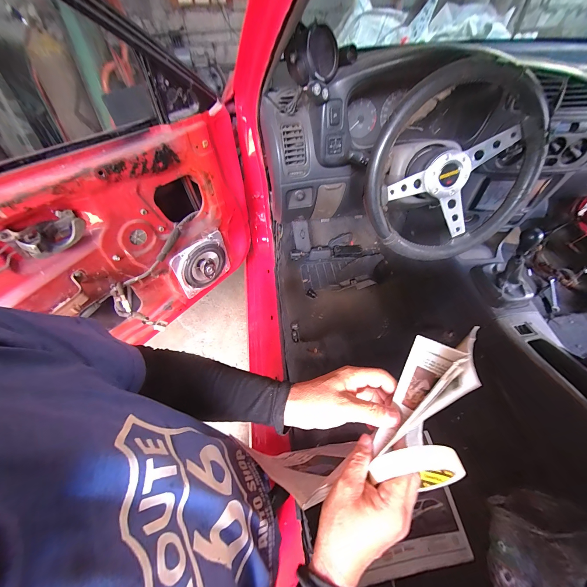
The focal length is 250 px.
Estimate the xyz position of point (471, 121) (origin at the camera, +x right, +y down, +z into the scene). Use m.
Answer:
(0.455, -0.440, 0.649)

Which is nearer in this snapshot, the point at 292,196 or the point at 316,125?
the point at 316,125

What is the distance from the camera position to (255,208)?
96.5 cm

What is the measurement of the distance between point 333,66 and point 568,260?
1.35 meters

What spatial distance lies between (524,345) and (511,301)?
134 mm

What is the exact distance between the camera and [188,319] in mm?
1644

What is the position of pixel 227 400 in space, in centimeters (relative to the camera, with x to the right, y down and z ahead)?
(-8.4, 13.6, 32.3)

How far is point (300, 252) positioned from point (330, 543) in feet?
3.46

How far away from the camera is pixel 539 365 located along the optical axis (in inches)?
25.73

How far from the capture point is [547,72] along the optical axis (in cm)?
54.9

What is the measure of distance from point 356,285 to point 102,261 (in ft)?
2.82

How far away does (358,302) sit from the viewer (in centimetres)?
105.1

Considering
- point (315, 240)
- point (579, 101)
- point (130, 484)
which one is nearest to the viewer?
point (130, 484)

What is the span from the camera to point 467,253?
2.965ft

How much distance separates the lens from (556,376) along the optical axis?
620 mm

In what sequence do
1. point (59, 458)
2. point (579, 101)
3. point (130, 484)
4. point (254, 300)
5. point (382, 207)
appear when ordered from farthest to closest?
point (254, 300)
point (579, 101)
point (382, 207)
point (130, 484)
point (59, 458)

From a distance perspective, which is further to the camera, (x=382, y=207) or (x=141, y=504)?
(x=382, y=207)

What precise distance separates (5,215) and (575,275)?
72.15 inches

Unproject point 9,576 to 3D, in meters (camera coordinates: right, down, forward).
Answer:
(-0.099, 0.098, 0.088)

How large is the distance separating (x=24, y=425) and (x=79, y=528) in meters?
0.07

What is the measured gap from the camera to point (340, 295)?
3.523 ft

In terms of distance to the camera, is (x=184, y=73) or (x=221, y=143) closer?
(x=184, y=73)

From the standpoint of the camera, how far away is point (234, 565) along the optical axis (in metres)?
0.24
